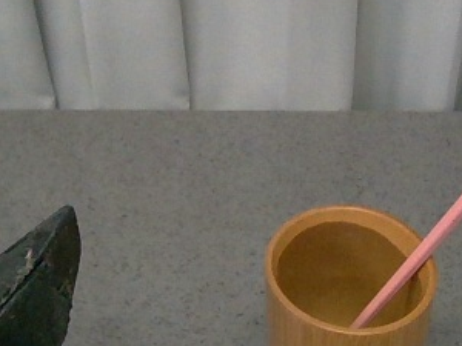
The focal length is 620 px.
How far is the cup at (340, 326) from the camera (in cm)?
29.2
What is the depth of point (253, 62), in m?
0.63
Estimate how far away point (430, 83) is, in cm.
64.9
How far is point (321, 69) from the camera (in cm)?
62.5
